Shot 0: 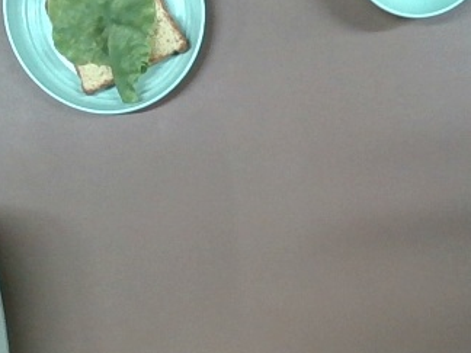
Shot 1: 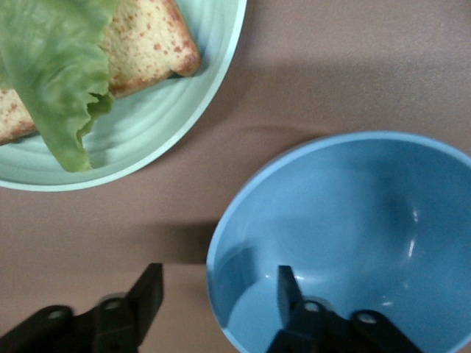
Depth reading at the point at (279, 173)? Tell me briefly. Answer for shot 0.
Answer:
Approximately 60.7 cm.
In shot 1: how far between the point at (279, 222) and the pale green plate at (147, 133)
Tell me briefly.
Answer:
Looks like 9.1 cm.
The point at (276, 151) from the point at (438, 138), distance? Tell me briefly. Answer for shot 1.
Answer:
Around 9.4 cm, point to point.
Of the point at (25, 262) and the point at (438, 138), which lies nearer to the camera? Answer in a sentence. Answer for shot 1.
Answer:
The point at (438, 138) is nearer the lens.
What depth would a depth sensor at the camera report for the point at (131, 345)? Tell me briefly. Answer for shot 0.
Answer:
About 64.8 cm.
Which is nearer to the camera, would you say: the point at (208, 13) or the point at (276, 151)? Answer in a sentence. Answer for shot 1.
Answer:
The point at (208, 13) is nearer the lens.
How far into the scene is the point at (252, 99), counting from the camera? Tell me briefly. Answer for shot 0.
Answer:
Estimated at 59.8 cm.
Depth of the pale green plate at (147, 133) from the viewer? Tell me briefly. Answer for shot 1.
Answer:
About 14.8 cm.
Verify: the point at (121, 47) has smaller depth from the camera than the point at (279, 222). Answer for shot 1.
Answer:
Yes
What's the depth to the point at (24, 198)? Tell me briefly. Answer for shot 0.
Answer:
63.0 cm from the camera.
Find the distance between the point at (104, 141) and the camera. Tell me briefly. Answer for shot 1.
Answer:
Approximately 15.1 cm.
